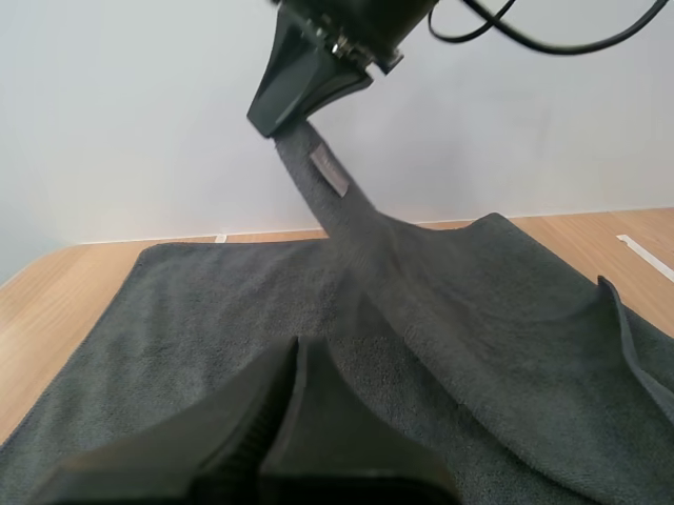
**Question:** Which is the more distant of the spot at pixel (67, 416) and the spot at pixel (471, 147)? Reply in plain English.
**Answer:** Between the spot at pixel (67, 416) and the spot at pixel (471, 147), the object deeper in the scene is the spot at pixel (471, 147).

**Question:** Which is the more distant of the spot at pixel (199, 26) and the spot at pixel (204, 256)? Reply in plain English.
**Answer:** Between the spot at pixel (199, 26) and the spot at pixel (204, 256), the object deeper in the scene is the spot at pixel (204, 256).

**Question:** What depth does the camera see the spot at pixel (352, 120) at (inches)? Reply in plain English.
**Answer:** Looking through the camera, the spot at pixel (352, 120) is about 16.9 inches away.

